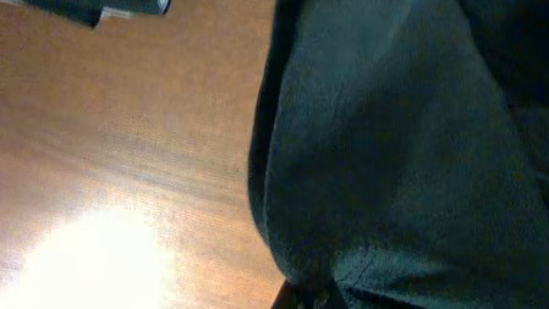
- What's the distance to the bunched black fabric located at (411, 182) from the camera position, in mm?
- 258mm.
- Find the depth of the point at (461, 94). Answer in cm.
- 26.6cm.
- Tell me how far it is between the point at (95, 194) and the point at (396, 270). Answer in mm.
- 270mm.
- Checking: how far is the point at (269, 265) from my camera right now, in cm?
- 34.7cm.
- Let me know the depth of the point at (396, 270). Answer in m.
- 0.241m.
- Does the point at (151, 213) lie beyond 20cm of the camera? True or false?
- True.
